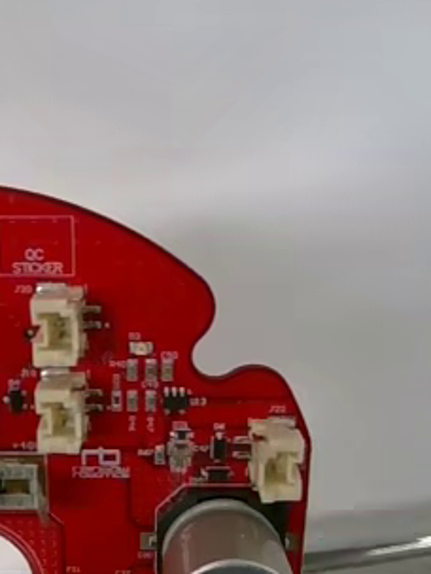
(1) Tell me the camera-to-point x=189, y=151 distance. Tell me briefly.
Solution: The camera is 17.6 centimetres from point x=189, y=151.
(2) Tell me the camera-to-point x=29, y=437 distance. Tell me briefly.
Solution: The camera is 9.7 centimetres from point x=29, y=437.
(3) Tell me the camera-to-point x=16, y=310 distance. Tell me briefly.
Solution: The camera is 9.4 centimetres from point x=16, y=310.
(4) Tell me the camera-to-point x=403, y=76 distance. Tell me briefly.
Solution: The camera is 17.8 centimetres from point x=403, y=76.
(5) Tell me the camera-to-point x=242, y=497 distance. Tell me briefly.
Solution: The camera is 10.1 centimetres from point x=242, y=497.
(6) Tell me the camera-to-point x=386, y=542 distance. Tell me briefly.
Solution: The camera is 20.5 centimetres from point x=386, y=542.
